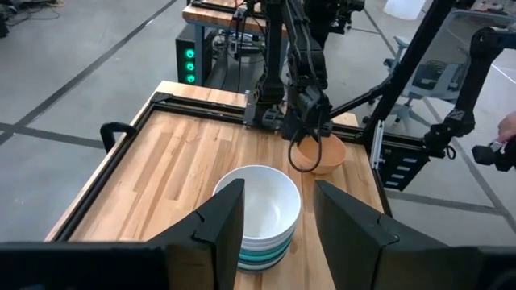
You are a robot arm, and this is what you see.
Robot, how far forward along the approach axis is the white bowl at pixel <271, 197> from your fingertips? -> I'd say 34.8 cm.
